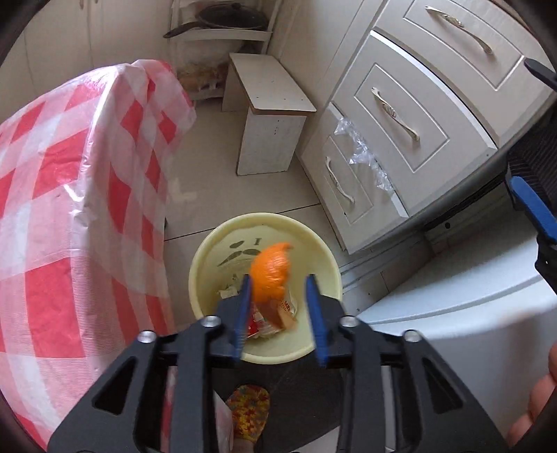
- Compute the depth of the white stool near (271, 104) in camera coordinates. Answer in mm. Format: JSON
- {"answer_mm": 448}
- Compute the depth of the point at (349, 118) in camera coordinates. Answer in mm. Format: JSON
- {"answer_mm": 414}
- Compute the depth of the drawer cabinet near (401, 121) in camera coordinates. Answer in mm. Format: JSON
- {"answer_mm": 287}
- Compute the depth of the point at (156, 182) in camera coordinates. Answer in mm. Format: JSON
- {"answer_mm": 309}
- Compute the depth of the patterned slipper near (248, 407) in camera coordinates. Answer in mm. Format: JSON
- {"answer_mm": 347}
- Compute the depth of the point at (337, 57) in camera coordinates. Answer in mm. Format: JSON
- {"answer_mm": 376}
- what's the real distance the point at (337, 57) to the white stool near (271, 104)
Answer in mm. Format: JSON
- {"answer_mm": 204}
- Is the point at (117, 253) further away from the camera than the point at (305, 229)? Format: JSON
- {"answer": false}
